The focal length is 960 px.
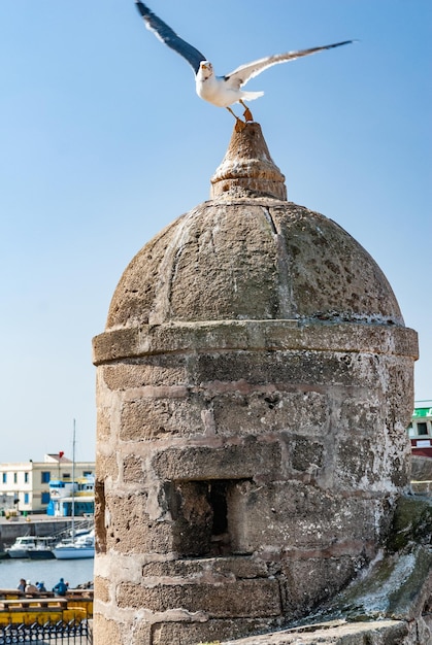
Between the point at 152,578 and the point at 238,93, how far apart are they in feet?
7.86

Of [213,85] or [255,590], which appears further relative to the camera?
[213,85]

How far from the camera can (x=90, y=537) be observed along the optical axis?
6078 centimetres

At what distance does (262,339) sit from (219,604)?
43.8 inches

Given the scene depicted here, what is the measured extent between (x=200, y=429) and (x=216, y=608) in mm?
740

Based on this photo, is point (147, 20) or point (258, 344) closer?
point (258, 344)

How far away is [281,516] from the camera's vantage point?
13.1 ft

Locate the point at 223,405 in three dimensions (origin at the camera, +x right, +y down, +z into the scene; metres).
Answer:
(0.03, 0.35, 4.07)

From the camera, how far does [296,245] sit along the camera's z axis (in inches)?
172

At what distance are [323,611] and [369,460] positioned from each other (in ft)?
2.26

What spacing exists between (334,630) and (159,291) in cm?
167

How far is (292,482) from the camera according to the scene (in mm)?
4035

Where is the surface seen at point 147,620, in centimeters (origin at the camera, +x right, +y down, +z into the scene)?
(-29, 127, 405)

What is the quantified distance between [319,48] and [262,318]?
145 cm

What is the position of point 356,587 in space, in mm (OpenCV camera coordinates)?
(586, 1110, 4000)

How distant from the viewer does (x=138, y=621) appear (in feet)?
13.4

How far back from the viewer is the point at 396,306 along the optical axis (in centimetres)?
466

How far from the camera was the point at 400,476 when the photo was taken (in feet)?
14.4

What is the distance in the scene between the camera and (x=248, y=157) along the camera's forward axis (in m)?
4.89

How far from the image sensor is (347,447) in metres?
4.14
